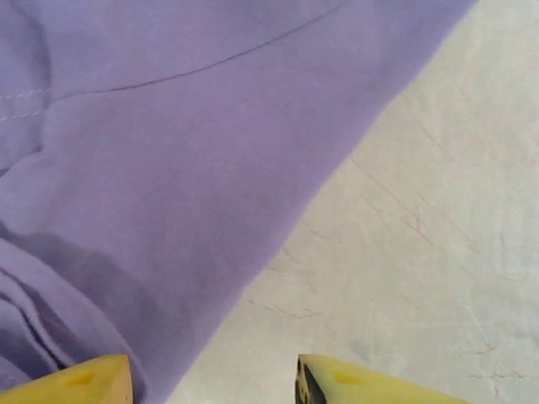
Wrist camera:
> Tell me whether the cloth located at 132,106 sits left of the fingers.
Yes.
> How far ahead of the fingertips is the cloth located at 132,106, measured along the gripper's pointing direction? In centimetres, please. Leave out the unit.
8
> In the camera's picture, would you move the gripper up or down to point at the cloth located at 132,106?
up
